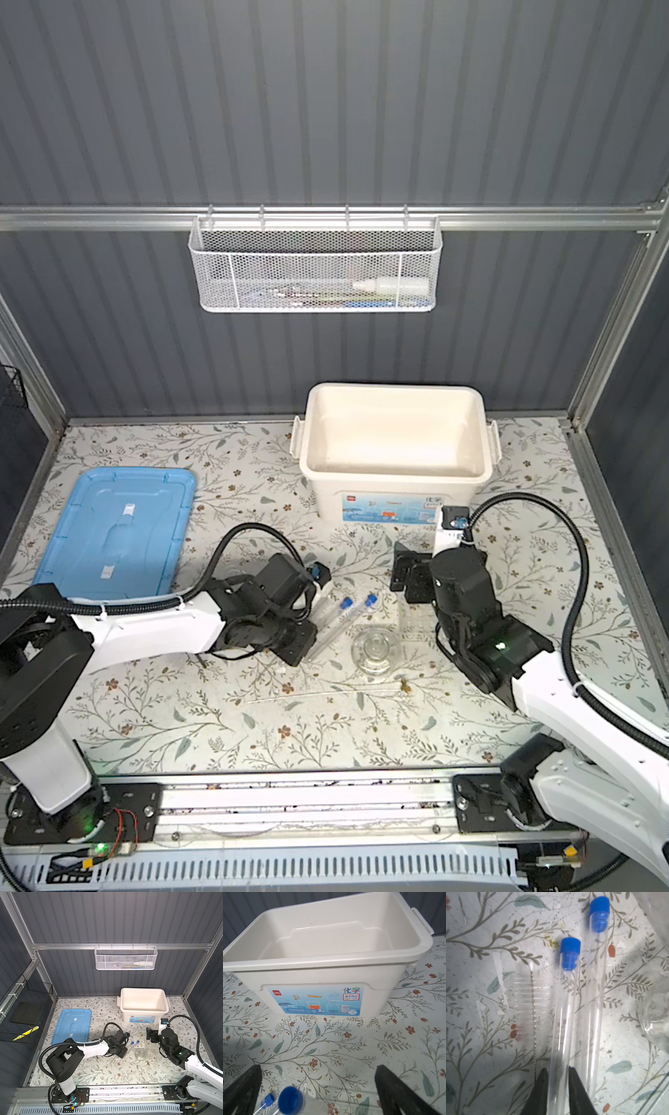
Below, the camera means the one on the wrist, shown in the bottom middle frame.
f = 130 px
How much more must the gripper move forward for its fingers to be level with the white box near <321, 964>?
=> About 104 millimeters
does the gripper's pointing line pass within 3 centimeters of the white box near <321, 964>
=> No
